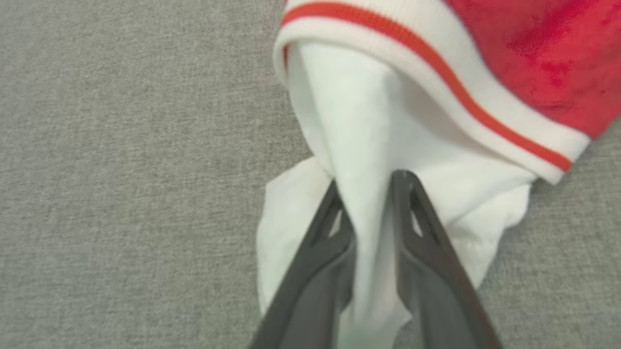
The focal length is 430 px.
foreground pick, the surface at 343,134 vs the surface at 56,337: The surface at 343,134.
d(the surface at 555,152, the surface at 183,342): 11.9 centimeters.
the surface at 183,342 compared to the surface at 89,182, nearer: The surface at 183,342.
